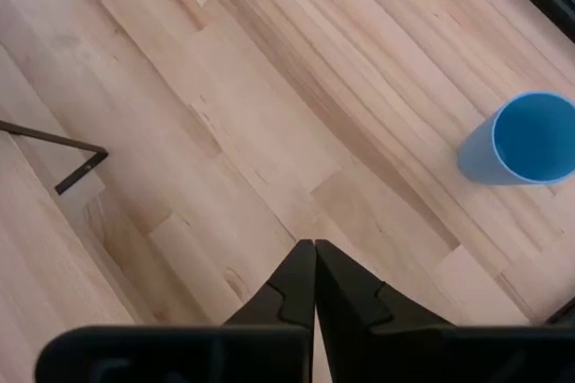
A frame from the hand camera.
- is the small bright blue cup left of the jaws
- no
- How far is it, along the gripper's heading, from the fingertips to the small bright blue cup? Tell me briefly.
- The small bright blue cup: 256 millimeters.
